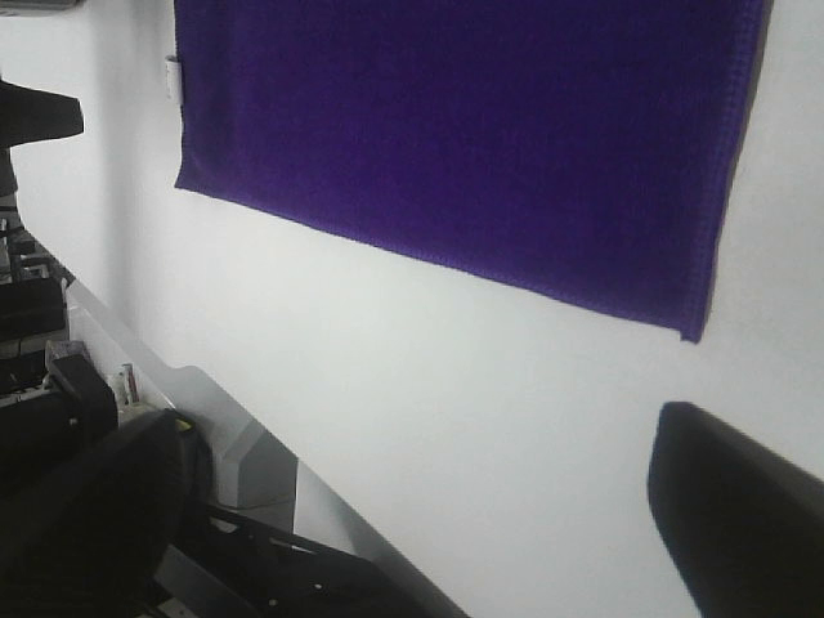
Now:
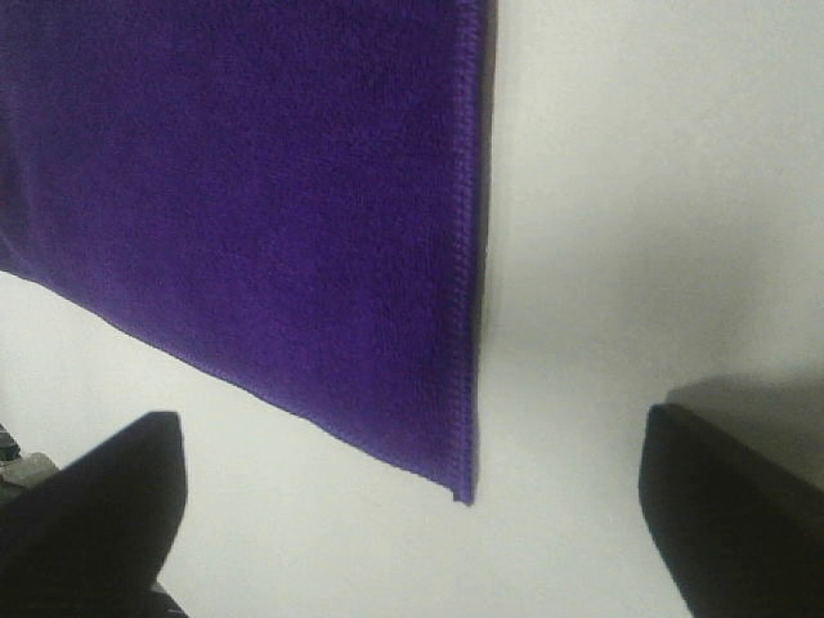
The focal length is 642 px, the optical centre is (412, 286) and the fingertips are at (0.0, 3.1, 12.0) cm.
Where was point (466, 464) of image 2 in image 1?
[700, 306]
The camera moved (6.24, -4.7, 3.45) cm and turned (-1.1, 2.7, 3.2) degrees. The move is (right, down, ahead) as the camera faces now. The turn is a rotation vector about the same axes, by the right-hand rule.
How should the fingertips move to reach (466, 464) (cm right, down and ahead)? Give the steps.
In image 1: (700, 306)
Lens distortion: small
Without the rotation = (700, 306) rotated by (1.1, -2.7, -3.2) degrees = (665, 278)
Shift in x = 665 - 466 = 199 px
Pixels from centre = 665 - 412 = 253 px
Depth = (focal length * move right - pixels from centre * move ahead) / shift = (642 * 6.24 - 253 * 3.45) / 199 = (4006.08 - 872.85) / 199 = 3133.23 / 199 = 15.7 cm
Right of the camera = (x - centre x) * depth / focal length = (466 - 412) * 15.7 / 642 = 1.3 cm
Down from the camera = (y - centre y) * depth / focal length = (464 - 286) * 15.7 / 642 = 4.4 cm
From the fingertips = (right, down, depth) - fingertips = (1.3, 4.4, 15.7) - (0.0, 3.1, 12.0) = (1.3, 1.3, 3.7) cm
If I closed now, would that point be between the fingertips? no
